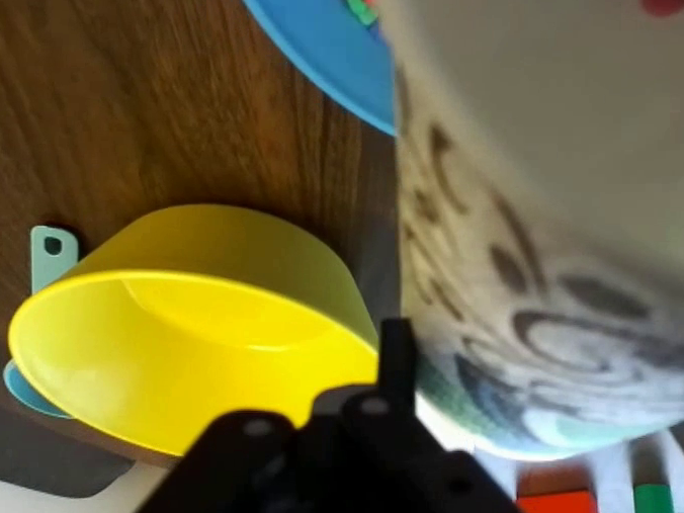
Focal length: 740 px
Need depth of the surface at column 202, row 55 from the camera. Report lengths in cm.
The range from the camera to the surface at column 202, row 55 is 28.6 cm.
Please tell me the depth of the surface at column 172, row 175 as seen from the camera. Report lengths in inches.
The surface at column 172, row 175 has a depth from the camera of 13.4 in.
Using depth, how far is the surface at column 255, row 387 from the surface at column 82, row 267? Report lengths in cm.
A straight line from the surface at column 255, row 387 to the surface at column 82, row 267 would be 15.7 cm long.
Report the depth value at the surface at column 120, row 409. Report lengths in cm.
From the lens, the surface at column 120, row 409 is about 40.1 cm away.
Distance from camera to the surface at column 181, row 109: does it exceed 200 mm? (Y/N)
Y
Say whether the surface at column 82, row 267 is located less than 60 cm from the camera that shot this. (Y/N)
Y
